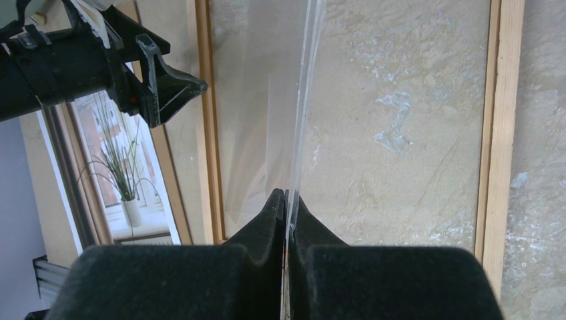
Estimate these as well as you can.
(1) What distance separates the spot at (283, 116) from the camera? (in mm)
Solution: 337
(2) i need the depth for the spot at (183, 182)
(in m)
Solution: 0.421
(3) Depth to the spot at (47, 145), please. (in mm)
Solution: 573
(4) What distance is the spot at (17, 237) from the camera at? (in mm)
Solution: 639
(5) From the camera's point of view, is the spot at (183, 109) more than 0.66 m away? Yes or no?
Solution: no
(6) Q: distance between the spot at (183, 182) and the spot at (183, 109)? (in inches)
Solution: 4.1
